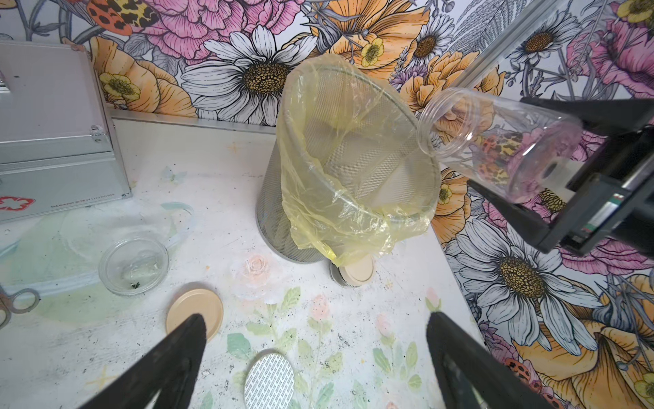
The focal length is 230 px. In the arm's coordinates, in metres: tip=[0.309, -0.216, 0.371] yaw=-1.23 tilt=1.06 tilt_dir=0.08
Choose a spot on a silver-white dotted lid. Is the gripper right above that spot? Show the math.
Silver-white dotted lid: pixel (269, 381)
Where the gripper would land: (229, 339)
Gap right in the image ≈ 0.070 m
Gap up in the image ≈ -0.054 m
Image right, in the arm's axes = (cos(yaw), sin(yaw)) = (cos(-1.23), sin(-1.23)) = (0.334, -0.942)
Image up, in the arm's axes = (-sin(yaw), cos(yaw)) = (0.942, 0.334)
Move = gap right · image right + gap up · image up = 0.070 · (0.334, -0.942) + (-0.054) · (0.942, 0.334) = (-0.027, -0.084) m
New position = tip + move = (0.309, -0.216) + (-0.027, -0.084) = (0.282, -0.300) m
Distance to move = √((-0.027)² + (-0.084)²) = 0.088 m
Lined up (within 0.02 m)? 0.088 ≥ 0.02, so no
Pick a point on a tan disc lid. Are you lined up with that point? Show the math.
Tan disc lid: pixel (201, 301)
Where the gripper would land: (229, 339)
Gap right in the image ≈ -0.055 m
Gap up in the image ≈ 0.049 m
Image right, in the arm's axes = (cos(yaw), sin(yaw)) = (cos(-1.23), sin(-1.23)) = (0.334, -0.942)
Image up, in the arm's axes = (-sin(yaw), cos(yaw)) = (0.942, 0.334)
Move = gap right · image right + gap up · image up = -0.055 · (0.334, -0.942) + 0.049 · (0.942, 0.334) = (0.028, 0.068) m
New position = tip + move = (0.309, -0.216) + (0.028, 0.068) = (0.337, -0.148) m
Distance to move = √(0.028² + 0.068²) = 0.074 m
Lined up (within 0.02 m)? 0.074 ≥ 0.02, so no
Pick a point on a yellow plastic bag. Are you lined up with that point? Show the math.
Yellow plastic bag: pixel (351, 114)
Where the gripper would land: (229, 339)
Gap right in the image ≈ 0.112 m
Gap up in the image ≈ 0.302 m
Image right, in the arm's axes = (cos(yaw), sin(yaw)) = (cos(-1.23), sin(-1.23)) = (0.334, -0.942)
Image up, in the arm's axes = (-sin(yaw), cos(yaw)) = (0.942, 0.334)
Move = gap right · image right + gap up · image up = 0.112 · (0.334, -0.942) + 0.302 · (0.942, 0.334) = (0.322, -0.005) m
New position = tip + move = (0.309, -0.216) + (0.322, -0.005) = (0.631, -0.221) m
Distance to move = √(0.322² + (-0.005)²) = 0.322 m
Lined up (within 0.02 m)? 0.322 ≥ 0.02, so no
